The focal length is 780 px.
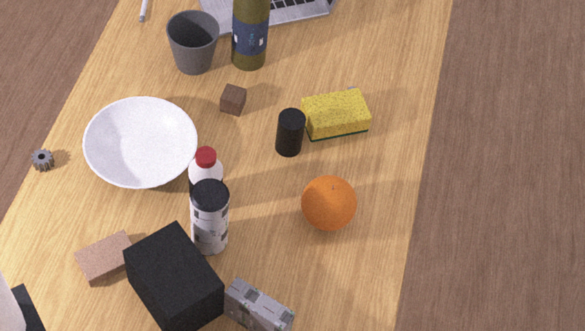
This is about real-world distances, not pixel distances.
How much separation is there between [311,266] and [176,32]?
0.46 m

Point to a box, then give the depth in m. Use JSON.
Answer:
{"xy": [103, 258], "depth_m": 1.097}

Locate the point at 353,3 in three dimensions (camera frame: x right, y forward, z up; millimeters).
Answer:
(113, 1453, 301)

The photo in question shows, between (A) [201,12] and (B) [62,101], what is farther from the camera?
(B) [62,101]

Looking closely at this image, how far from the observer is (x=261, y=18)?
1.24 m

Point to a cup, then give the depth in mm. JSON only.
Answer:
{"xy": [192, 35], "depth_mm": 1331}

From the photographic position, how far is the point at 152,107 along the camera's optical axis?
124.3 centimetres

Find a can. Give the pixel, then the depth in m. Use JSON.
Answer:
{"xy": [210, 216], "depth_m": 1.038}

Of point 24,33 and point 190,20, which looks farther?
point 24,33

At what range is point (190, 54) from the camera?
1262 mm

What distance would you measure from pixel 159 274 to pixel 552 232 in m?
1.52

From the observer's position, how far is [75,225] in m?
1.15

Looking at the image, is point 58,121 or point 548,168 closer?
point 58,121

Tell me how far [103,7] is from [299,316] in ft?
5.71

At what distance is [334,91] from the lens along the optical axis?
1.33 metres

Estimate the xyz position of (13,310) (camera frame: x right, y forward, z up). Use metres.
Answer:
(-0.279, 0.781, -0.145)

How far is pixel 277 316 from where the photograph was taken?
1017mm

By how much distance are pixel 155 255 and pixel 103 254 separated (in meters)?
0.11

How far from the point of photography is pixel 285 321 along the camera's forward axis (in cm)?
101.4

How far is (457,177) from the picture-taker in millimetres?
2302
